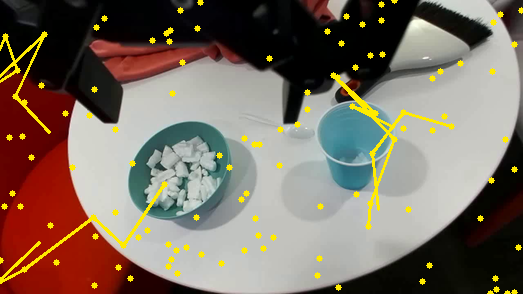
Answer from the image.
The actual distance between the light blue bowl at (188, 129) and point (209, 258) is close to 21.5 cm.
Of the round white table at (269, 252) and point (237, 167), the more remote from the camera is point (237, 167).
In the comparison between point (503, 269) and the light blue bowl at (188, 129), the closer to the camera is the light blue bowl at (188, 129).
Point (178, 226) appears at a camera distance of 48.9 cm.
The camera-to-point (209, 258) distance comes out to 45.0 cm.
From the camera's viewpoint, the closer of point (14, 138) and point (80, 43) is point (80, 43).
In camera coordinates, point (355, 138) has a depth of 44.6 cm.
